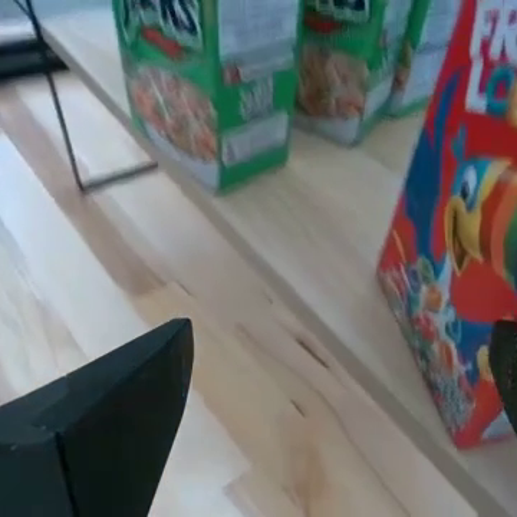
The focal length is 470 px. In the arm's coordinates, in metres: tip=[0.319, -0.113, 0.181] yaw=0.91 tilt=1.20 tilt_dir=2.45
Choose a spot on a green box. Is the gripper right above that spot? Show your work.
Green box: pixel (355, 28)
Going straight down, the gripper lands: below the image
Offset right in the image: about 0.012 m
Offset up in the image: about 0.156 m
Image right, in the arm's axes = (cos(yaw), sin(yaw)) = (cos(0.91), sin(0.91)) = (0.614, 0.790)
Image up, in the arm's axes = (-sin(yaw), cos(yaw)) = (-0.790, 0.614)
Move = offset right * image right + offset up * image up = 0.012 * (0.614, 0.790) + 0.156 * (-0.790, 0.614) = (-0.116, 0.105) m
Target = tip + move = (0.319, -0.113) + (-0.116, 0.105) = (0.203, -0.008) m
Length of the move = sqrt((-0.116)^2 + 0.105^2) = 0.156 m
Lined up (within 0.02 m)? 0.156 >= 0.02, so no
